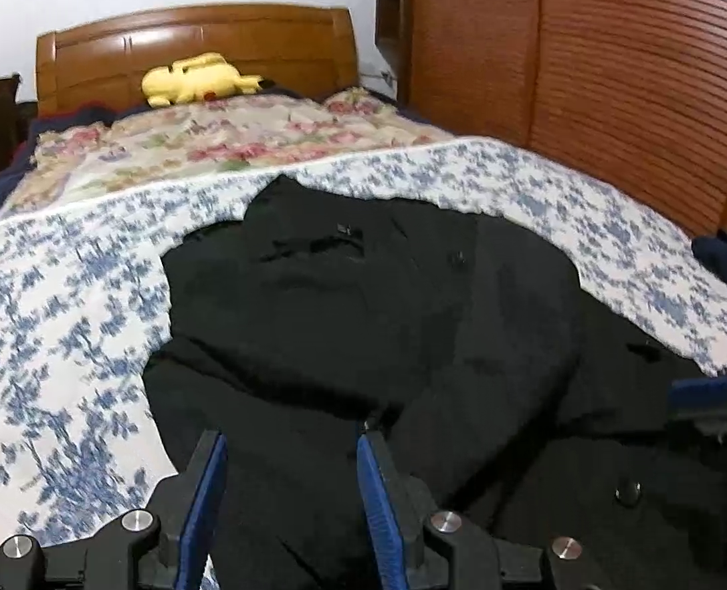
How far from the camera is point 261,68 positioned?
1520mm

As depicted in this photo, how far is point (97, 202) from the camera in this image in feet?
1.863

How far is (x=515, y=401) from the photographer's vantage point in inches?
8.52

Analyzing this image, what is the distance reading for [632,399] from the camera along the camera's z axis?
26.4cm

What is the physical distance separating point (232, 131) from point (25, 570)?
4.029ft

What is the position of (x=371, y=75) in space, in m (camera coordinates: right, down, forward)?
(0.079, -1.073, 1.822)

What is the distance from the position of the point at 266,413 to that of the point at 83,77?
5.513 feet

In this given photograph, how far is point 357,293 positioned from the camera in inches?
14.33

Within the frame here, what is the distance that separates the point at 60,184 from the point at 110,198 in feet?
0.844

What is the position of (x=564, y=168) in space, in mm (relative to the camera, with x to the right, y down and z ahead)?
(444, -282, 795)

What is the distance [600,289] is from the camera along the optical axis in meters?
0.456

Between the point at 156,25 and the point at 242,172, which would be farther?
the point at 156,25

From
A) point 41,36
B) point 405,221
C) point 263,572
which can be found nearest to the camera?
point 263,572

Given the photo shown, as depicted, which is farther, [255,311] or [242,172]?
[242,172]

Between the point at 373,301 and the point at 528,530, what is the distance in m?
0.228

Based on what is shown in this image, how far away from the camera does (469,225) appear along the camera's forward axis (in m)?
0.526

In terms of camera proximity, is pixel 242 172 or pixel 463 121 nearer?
pixel 242 172

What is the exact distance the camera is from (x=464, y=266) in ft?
1.429

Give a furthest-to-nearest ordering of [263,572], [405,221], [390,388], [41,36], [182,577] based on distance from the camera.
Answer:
[41,36]
[405,221]
[390,388]
[263,572]
[182,577]

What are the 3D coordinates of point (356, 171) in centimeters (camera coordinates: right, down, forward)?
(-0.7, -21.9, 71.2)

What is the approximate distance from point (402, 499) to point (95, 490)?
0.190 metres

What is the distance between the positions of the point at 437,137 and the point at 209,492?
1162 millimetres

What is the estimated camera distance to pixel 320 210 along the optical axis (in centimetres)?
50.4
